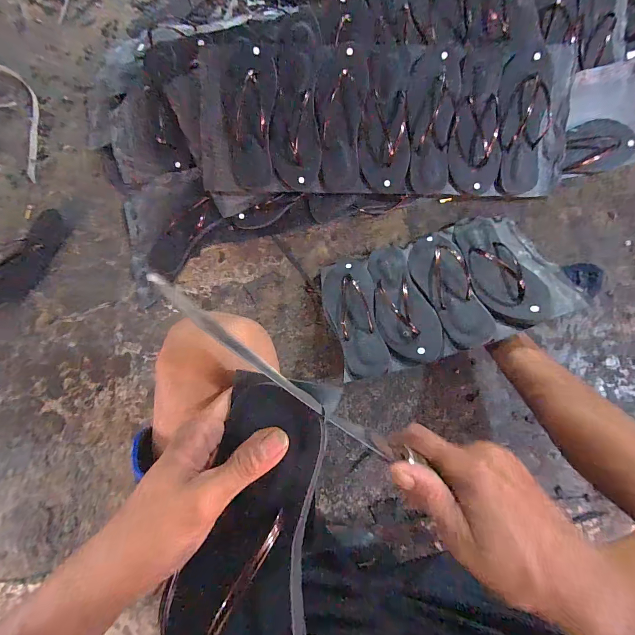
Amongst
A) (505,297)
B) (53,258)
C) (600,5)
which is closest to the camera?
(505,297)

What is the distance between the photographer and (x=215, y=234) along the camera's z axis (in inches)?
29.15

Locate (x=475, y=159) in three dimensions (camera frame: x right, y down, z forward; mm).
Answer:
(309, -309, 647)

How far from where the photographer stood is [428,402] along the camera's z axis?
2.081 ft

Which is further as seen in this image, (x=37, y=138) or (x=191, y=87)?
(x=37, y=138)

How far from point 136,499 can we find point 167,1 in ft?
3.917

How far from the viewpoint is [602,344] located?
2.019ft

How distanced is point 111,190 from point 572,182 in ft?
3.278

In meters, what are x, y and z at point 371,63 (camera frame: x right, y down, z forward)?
(0.102, -0.478, 0.621)

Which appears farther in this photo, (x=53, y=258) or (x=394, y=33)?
(x=53, y=258)

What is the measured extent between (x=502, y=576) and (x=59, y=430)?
80.2cm

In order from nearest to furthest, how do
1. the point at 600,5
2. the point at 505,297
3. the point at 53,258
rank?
the point at 505,297 < the point at 600,5 < the point at 53,258

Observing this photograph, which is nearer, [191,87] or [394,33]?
[394,33]

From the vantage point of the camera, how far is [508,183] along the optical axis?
65.7 centimetres

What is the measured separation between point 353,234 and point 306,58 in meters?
0.336

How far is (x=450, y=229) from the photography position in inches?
26.94

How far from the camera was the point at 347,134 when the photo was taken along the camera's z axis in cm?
66.0

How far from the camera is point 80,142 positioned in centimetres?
81.5

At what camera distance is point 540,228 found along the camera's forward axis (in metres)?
0.660

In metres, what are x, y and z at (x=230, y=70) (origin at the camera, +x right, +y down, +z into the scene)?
(-0.166, -0.470, 0.627)

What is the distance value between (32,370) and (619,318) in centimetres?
119.9

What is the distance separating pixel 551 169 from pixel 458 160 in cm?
18.2

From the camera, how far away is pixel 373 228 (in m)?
0.714
